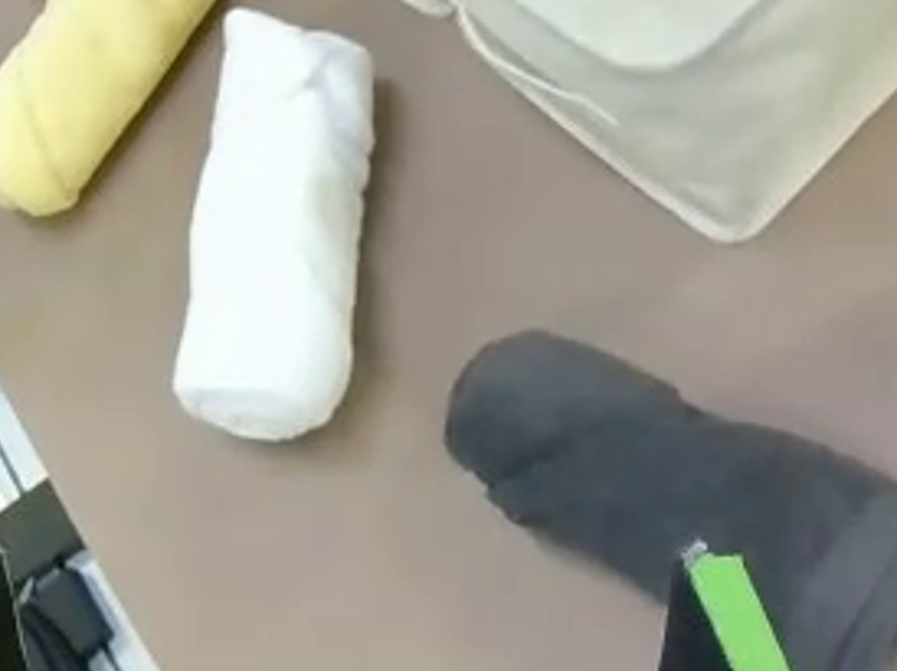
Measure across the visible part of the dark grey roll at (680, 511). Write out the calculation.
True span ~ 7.3 cm
Endpoints: (638, 587), (733, 419)
Apparent span = sqrt((733 - 638)**2 + (587 - 419)**2) = 193 px
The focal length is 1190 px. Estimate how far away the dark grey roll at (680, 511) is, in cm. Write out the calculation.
Distance = focal length * true span / apparent span = 1190 * 7.3 / 193 = 45.0 cm
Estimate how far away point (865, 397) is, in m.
0.468
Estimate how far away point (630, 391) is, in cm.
45.3
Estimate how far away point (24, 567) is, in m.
0.808
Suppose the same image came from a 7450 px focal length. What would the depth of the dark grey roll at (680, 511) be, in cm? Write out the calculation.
Distance = focal length * true span / apparent span = 7450 * 7.3 / 193 = 281.8 cm
